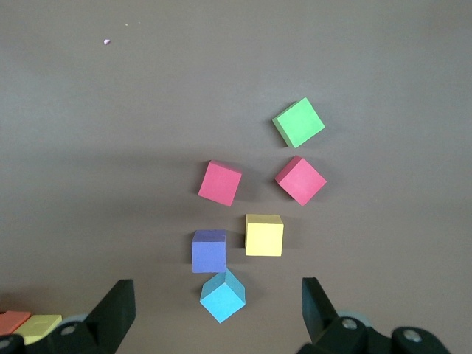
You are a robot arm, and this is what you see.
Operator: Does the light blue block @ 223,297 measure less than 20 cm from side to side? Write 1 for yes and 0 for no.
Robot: 1
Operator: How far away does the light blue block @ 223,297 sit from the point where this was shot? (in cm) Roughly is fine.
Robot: roughly 51 cm
